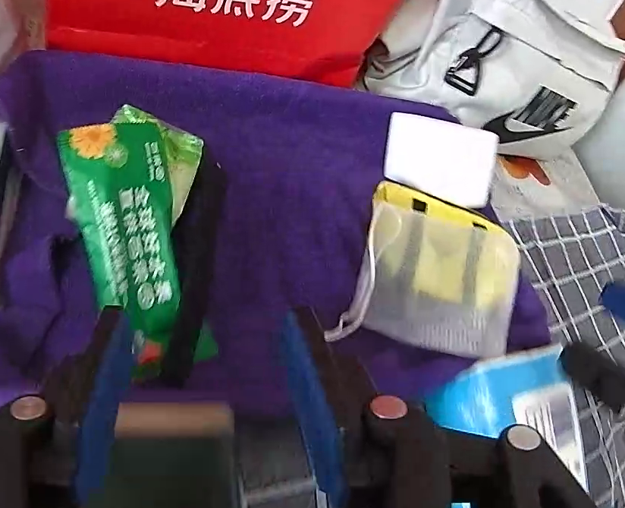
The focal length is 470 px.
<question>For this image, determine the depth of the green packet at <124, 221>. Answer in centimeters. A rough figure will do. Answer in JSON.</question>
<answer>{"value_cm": 21}</answer>
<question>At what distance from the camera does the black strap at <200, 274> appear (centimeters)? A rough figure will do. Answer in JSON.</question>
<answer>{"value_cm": 24}</answer>
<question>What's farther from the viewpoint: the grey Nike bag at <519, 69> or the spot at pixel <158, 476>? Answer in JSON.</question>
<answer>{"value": "grey Nike bag at <519, 69>"}</answer>
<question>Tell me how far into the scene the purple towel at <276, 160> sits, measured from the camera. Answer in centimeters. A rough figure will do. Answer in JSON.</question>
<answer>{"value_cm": 30}</answer>
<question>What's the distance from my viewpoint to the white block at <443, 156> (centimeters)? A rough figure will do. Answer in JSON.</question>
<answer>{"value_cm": 30}</answer>
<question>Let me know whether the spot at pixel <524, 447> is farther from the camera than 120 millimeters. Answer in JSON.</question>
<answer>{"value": false}</answer>
